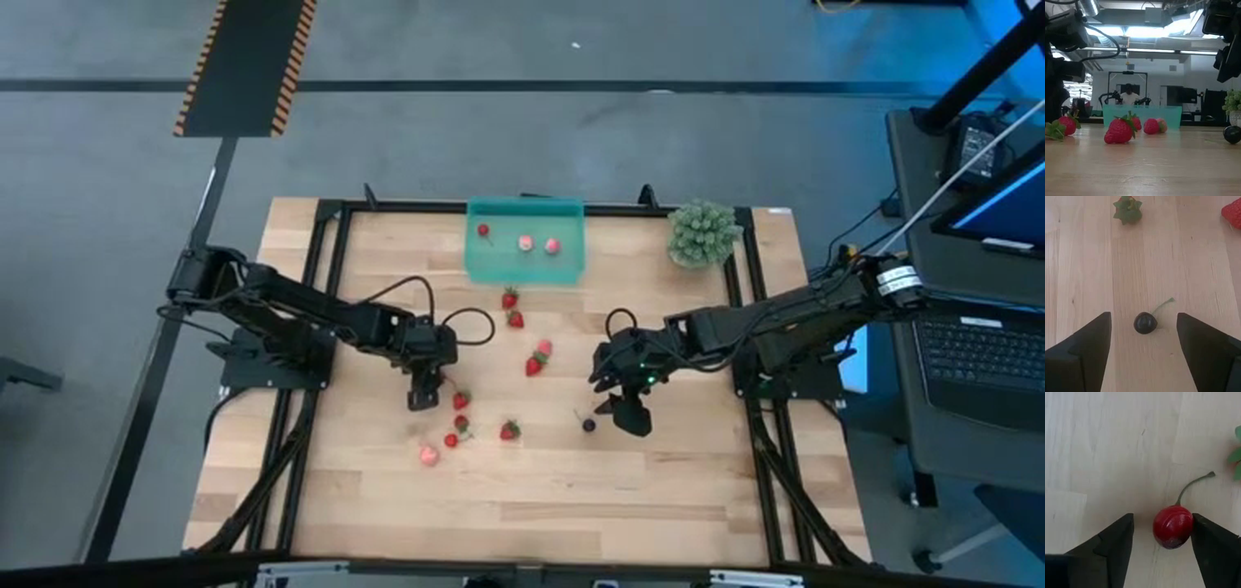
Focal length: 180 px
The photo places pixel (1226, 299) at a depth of 0.19 m.
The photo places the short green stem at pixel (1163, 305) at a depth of 0.21 m.
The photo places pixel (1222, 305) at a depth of 0.19 m.
